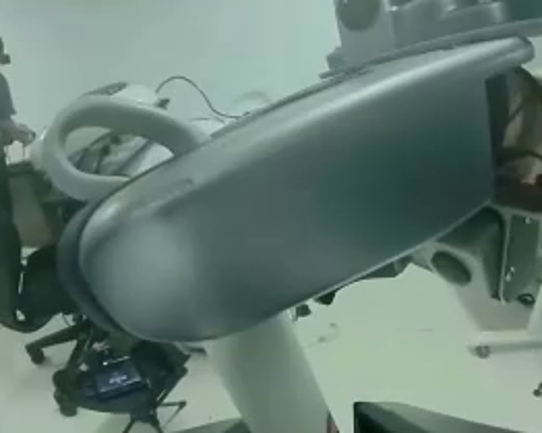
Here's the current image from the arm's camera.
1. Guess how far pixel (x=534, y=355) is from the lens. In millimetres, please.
933 mm
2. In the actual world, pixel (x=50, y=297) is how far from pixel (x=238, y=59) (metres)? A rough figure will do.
1.65 m
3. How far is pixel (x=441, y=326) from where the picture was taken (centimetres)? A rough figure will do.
121 cm
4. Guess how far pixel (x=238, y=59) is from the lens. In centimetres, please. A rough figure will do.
185 cm
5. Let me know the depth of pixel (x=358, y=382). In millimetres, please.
979 mm
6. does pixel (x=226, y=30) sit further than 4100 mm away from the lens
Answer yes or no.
No
